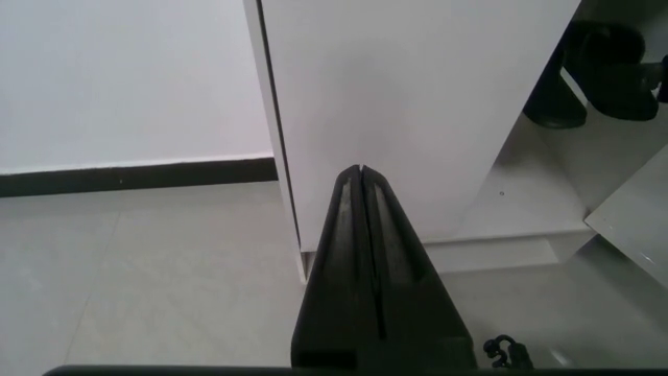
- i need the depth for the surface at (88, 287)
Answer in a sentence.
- I'd say 0.524 m.
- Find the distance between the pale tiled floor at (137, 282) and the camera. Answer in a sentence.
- The depth is 0.527 m.
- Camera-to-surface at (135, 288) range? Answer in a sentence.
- That's 0.522 m.
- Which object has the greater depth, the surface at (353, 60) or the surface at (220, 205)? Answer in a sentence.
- The surface at (220, 205) is the more distant one.
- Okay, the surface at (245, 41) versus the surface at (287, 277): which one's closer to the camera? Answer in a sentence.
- The surface at (245, 41) is nearer the lens.
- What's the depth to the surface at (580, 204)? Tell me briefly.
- Roughly 0.459 m.
